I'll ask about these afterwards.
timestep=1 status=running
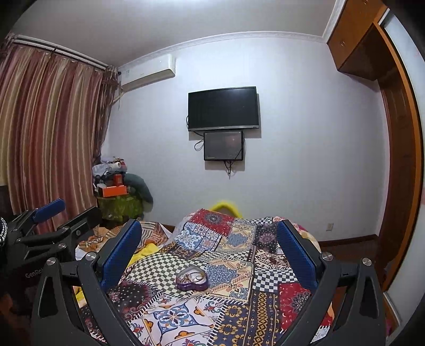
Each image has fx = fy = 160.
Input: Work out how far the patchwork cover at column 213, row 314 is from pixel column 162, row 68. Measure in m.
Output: Best guess: 2.18 metres.
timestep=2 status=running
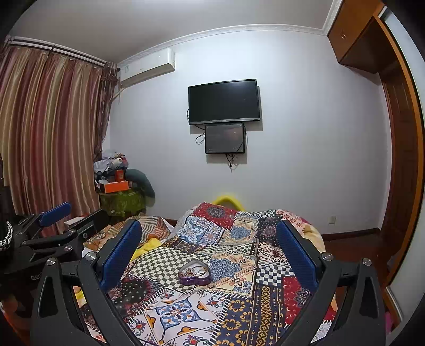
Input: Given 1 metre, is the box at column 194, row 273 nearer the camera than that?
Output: Yep.
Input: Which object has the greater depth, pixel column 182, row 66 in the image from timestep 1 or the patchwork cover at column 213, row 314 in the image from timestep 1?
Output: Pixel column 182, row 66 in the image from timestep 1 is the farther one.
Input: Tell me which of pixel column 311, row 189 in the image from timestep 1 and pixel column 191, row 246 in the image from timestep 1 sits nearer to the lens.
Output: Looks like pixel column 191, row 246 in the image from timestep 1.
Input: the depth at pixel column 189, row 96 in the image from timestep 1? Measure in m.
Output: It's roughly 1.63 metres from the lens.
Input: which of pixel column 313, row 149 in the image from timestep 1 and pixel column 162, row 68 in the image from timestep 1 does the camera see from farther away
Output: My answer is pixel column 162, row 68 in the image from timestep 1.
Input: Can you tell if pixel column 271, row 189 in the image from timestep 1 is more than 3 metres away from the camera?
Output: Nope.
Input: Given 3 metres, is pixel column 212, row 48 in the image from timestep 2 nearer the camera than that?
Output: Yep.
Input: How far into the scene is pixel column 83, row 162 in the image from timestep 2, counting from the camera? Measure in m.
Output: Approximately 1.59 metres.
